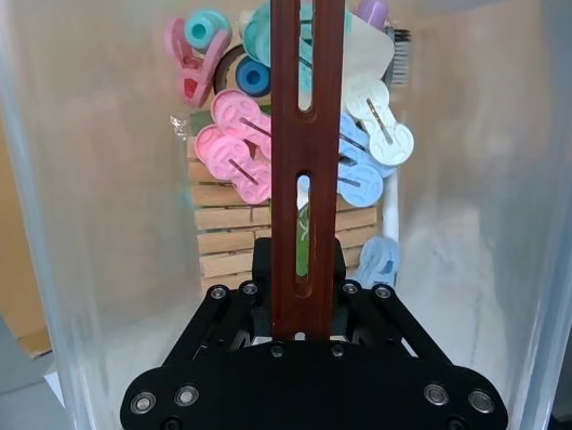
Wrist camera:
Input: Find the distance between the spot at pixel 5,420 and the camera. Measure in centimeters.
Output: 101.4
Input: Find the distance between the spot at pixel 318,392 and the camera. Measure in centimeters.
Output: 11.1
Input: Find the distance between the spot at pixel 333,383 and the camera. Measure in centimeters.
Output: 11.3
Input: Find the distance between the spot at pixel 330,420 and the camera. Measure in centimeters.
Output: 10.4
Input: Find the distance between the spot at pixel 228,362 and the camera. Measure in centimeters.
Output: 11.9
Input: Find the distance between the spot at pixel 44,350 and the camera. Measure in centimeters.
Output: 47.7
